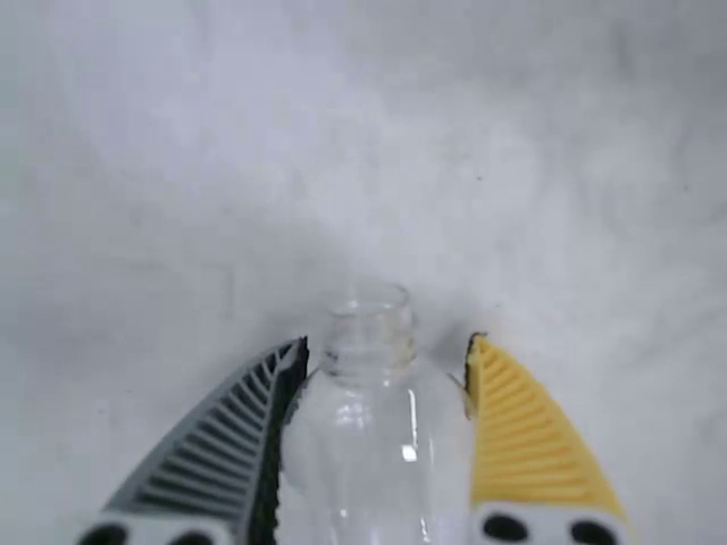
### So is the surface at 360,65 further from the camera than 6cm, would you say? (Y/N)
Y.

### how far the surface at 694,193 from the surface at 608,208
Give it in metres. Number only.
0.02

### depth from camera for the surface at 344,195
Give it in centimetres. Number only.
13

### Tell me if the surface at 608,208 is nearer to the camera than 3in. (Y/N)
N.

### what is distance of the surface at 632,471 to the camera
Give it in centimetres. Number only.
15

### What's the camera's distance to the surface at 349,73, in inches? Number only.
5

